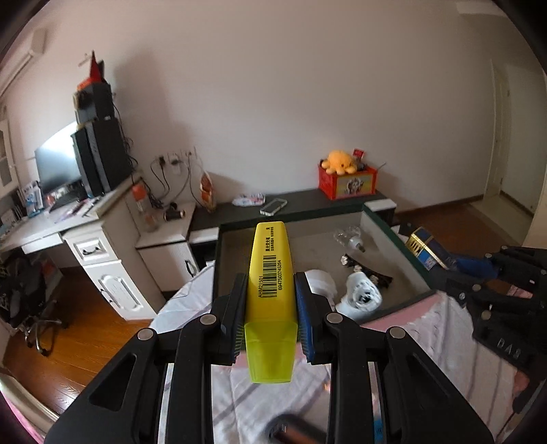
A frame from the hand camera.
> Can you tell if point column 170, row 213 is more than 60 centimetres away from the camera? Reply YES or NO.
YES.
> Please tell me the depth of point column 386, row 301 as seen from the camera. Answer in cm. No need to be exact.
Approx. 24 centimetres.
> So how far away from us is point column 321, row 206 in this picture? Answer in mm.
Approx. 1126 millimetres.
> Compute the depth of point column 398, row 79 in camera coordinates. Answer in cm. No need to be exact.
Approx. 102 centimetres.
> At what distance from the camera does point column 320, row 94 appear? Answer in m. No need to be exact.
Approx. 1.05 metres.
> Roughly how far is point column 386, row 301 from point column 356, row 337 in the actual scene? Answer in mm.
Approx. 235 millimetres.
